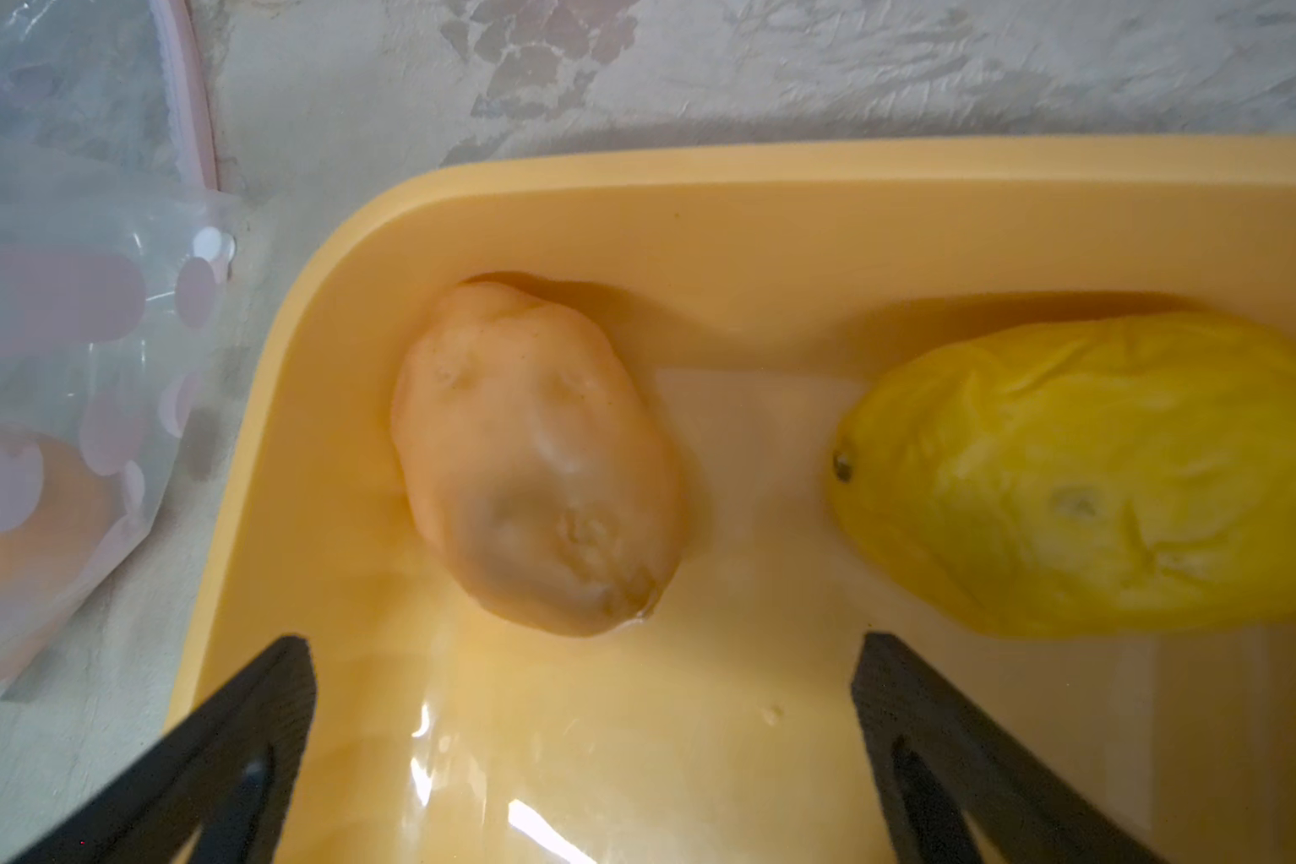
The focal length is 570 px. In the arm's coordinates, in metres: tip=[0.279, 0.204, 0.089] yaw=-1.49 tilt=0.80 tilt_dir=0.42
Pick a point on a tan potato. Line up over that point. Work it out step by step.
Tan potato: at (538, 456)
Where the gripper would land: (671, 618)
Offset right in the image ≈ -0.020 m
Offset up in the image ≈ 0.037 m
Image right, in the arm's axes = (cos(yaw), sin(yaw)) = (cos(-1.49), sin(-1.49)) = (0.081, -0.997)
Image up, in the arm's axes = (-sin(yaw), cos(yaw)) = (0.997, 0.081)
Move = offset right · image right + offset up · image up = -0.020 · (0.081, -0.997) + 0.037 · (0.997, 0.081) = (0.035, 0.023) m
New position = tip + move = (0.279, 0.204) + (0.035, 0.023) = (0.314, 0.227) m
Length of the move = √(0.035² + 0.023²) = 0.042 m
Lined up before the move (within 0.02 m)? 0.042 ≥ 0.02, so no
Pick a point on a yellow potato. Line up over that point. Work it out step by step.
Yellow potato: at (1118, 472)
Where the gripper would land: (671, 618)
Offset right in the image ≈ 0.088 m
Offset up in the image ≈ 0.032 m
Image right, in the arm's axes = (cos(yaw), sin(yaw)) = (cos(-1.49), sin(-1.49)) = (0.081, -0.997)
Image up, in the arm's axes = (-sin(yaw), cos(yaw)) = (0.997, 0.081)
Move = offset right · image right + offset up · image up = 0.088 · (0.081, -0.997) + 0.032 · (0.997, 0.081) = (0.039, -0.085) m
New position = tip + move = (0.279, 0.204) + (0.039, -0.085) = (0.318, 0.119) m
Length of the move = √(0.039² + (-0.085)²) = 0.094 m
Lined up before the move (within 0.02 m)? 0.094 ≥ 0.02, so no
